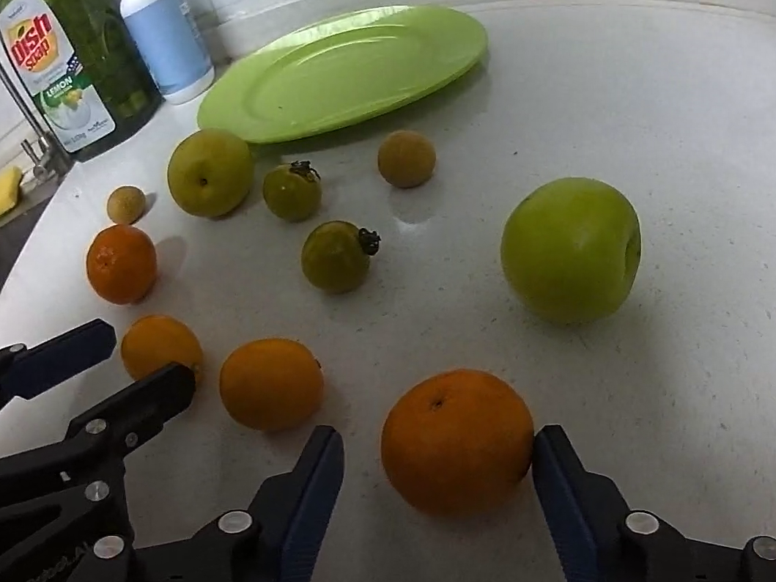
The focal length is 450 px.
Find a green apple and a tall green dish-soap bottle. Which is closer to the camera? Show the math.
Green apple: pixel (571, 248), depth ≈ 12.9 cm
Tall green dish-soap bottle: pixel (107, 82), depth ≈ 29.1 cm
Depths: 12.9 < 29.1
Closer to the camera: green apple
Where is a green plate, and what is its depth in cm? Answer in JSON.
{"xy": [339, 72], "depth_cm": 30.5}
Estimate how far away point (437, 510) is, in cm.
11.2
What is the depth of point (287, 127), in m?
0.25
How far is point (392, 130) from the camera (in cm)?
25.1
